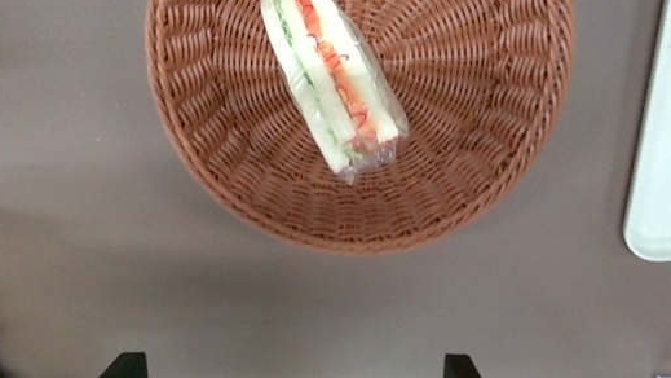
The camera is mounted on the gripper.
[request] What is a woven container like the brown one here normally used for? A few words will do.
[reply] Holding or serving food
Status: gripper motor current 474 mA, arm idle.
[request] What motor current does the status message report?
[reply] The reported gripper motor current is 474 mA.
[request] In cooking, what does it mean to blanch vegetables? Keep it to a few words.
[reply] Boil briefly, then cool quickly
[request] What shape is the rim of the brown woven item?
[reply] Its rim is curved and looks round.
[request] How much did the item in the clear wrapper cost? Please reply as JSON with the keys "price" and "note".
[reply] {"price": null, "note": "The photo doesn't show what it cost, so I can't tell."}
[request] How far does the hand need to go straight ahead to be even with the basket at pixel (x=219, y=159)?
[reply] Roughly 0.240 m ahead of the tips.
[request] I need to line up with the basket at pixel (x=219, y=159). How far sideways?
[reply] Should be 0.079 m left.
